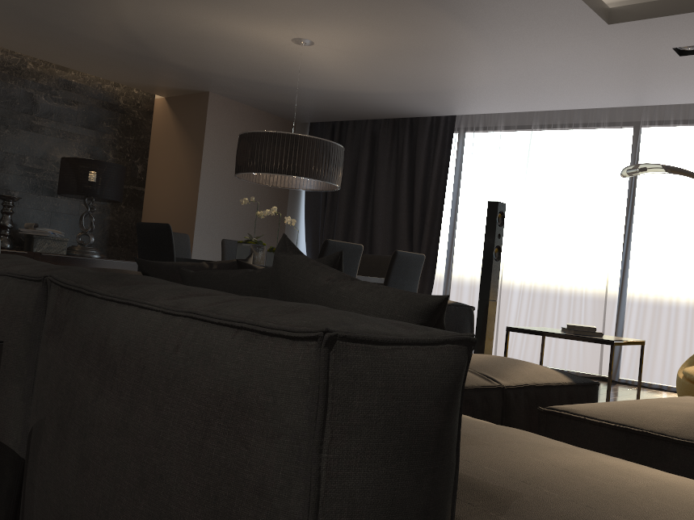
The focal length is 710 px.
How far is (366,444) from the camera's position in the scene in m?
0.84

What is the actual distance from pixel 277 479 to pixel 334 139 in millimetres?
7749

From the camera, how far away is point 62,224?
7435 mm

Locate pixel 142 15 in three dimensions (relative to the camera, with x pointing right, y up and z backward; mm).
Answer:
(-1486, 1791, -5369)

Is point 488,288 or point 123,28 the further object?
point 123,28

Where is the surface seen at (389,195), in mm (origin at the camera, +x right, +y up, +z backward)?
(479, 732, -7991)

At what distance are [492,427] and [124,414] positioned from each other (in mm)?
860

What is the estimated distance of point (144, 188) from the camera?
808 centimetres

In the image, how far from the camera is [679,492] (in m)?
1.21

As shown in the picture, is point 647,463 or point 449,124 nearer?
point 647,463

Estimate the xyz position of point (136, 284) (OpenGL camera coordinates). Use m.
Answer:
(-0.42, -0.05, -1.47)

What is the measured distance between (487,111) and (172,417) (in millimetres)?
6302

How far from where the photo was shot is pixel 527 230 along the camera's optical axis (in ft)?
23.5

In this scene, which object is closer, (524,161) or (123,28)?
(123,28)

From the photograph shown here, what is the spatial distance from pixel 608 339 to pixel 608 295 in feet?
11.1

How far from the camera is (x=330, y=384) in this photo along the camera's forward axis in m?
0.83

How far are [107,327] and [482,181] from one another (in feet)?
21.2

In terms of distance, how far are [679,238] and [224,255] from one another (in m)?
4.07

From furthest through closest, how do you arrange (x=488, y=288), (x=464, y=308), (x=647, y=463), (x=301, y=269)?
(x=488, y=288)
(x=464, y=308)
(x=647, y=463)
(x=301, y=269)

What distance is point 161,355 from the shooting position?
112 cm

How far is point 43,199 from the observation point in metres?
7.28

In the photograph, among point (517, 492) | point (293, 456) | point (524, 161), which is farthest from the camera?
point (524, 161)

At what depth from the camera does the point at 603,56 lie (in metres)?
4.96
